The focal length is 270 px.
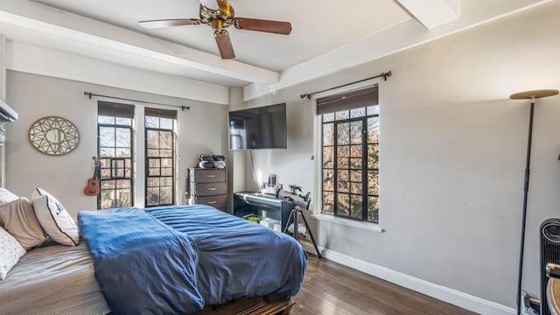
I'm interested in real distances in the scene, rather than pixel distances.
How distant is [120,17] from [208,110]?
244cm

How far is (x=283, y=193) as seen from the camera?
12.1 feet

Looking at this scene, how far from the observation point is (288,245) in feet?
7.22

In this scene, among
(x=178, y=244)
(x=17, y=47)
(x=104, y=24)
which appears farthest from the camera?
(x=17, y=47)

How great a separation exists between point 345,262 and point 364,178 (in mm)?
1068

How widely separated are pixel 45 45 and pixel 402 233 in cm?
475

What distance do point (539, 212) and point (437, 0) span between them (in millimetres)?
1811

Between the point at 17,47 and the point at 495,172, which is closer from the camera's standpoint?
the point at 495,172

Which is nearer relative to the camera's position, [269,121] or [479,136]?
[479,136]

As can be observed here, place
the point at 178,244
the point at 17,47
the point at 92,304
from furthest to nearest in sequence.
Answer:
the point at 17,47
the point at 178,244
the point at 92,304

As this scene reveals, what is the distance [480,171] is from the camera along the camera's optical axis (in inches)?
91.9

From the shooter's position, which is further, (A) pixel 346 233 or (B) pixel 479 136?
(A) pixel 346 233

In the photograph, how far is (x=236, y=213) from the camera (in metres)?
4.84

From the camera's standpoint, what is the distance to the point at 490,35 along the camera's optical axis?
2.29 meters

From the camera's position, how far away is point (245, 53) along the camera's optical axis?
3.58m

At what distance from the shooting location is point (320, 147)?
382cm

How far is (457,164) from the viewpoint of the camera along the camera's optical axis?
97.2 inches

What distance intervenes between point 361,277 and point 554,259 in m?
1.66

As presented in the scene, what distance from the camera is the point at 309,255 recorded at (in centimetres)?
377

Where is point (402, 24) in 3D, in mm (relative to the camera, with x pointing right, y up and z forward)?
(1246, 1362, 2773)

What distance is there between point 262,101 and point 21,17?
10.2ft

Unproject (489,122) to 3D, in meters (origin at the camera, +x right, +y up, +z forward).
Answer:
(1.76, 0.30, 2.28)

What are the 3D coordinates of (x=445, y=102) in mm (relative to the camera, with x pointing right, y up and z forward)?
(1548, 511, 2537)
